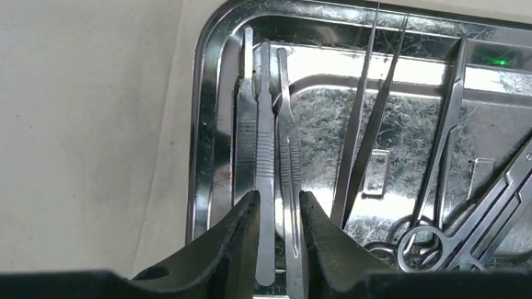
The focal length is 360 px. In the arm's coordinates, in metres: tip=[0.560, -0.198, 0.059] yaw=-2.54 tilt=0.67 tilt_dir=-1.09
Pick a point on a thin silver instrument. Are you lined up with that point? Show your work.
Thin silver instrument: pixel (285, 124)
Spot straight below the gripper: (277, 174)
Offset right in the image ~ 0.004 m
Offset up in the image ~ 0.025 m
Image right, in the arm's axes = (cos(yaw), sin(yaw)) = (cos(-2.54), sin(-2.54)) = (-0.824, -0.566)
Image up, in the arm's axes = (-sin(yaw), cos(yaw)) = (0.566, -0.824)
Move = offset right * image right + offset up * image up = 0.004 * (-0.824, -0.566) + 0.025 * (0.566, -0.824) = (0.011, -0.023) m
New position = tip + move = (0.560, -0.198) + (0.011, -0.023) = (0.571, -0.221) m
Distance to move = sqrt(0.011**2 + (-0.023)**2) = 0.025 m
Lined up (within 0.02 m)? 0.025 >= 0.02, so no
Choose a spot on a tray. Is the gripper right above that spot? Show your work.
Tray: pixel (522, 66)
Spot straight below the gripper: (277, 174)
Offset right in the image ~ 0.126 m
Offset up in the image ~ 0.054 m
Image right, in the arm's axes = (cos(yaw), sin(yaw)) = (cos(-2.54), sin(-2.54)) = (-0.824, -0.566)
Image up, in the arm's axes = (-sin(yaw), cos(yaw)) = (0.566, -0.824)
Move = offset right * image right + offset up * image up = 0.126 * (-0.824, -0.566) + 0.054 * (0.566, -0.824) = (-0.073, -0.116) m
New position = tip + move = (0.560, -0.198) + (-0.073, -0.116) = (0.487, -0.314) m
Distance to move = sqrt((-0.073)**2 + (-0.116)**2) = 0.137 m
Lined up (within 0.02 m)? 0.137 >= 0.02, so no
